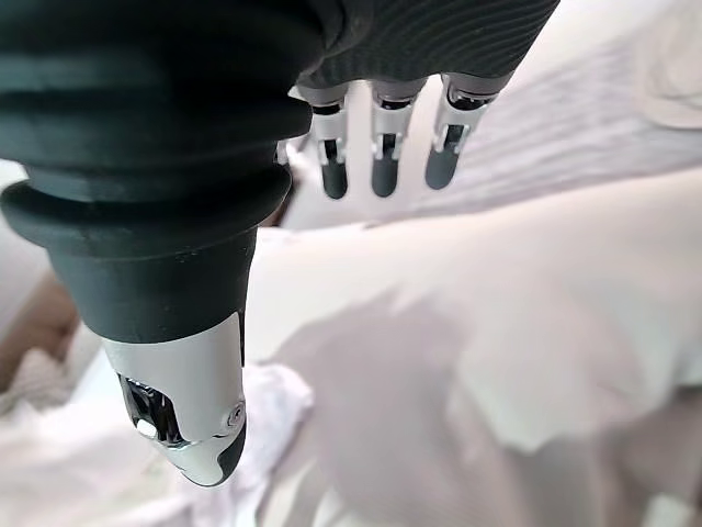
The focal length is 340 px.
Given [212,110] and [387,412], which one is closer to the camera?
[212,110]

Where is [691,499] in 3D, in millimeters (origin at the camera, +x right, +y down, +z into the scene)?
(276, 170, 258)

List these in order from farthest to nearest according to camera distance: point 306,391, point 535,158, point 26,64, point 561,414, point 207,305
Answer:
point 535,158
point 306,391
point 561,414
point 207,305
point 26,64

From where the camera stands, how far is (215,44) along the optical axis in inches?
1.87

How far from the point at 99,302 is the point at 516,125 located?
1.163 meters

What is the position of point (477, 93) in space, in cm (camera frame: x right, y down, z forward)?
(4.7, -6.2, 11.5)

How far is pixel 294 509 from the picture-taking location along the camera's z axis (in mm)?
289

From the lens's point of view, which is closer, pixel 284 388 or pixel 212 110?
pixel 212 110

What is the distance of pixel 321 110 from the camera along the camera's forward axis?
0.130 meters

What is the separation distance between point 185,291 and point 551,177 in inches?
37.12

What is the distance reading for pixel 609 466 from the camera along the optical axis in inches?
9.58

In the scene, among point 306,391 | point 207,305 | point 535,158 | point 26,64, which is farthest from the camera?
point 535,158

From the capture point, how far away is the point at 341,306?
1.304 ft

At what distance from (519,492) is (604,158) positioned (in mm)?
774

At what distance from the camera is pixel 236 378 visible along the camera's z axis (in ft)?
0.291

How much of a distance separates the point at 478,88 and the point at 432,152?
2.06 inches

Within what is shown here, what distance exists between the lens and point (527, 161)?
88.4cm

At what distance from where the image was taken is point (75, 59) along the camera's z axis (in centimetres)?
4.4

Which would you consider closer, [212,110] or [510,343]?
[212,110]

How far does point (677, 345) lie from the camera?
0.260m

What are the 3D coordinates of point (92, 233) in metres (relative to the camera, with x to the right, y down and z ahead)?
(-0.036, -0.007, 0.051)

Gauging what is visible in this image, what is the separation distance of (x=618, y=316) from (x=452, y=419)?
151 millimetres

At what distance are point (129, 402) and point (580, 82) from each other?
1.175 m
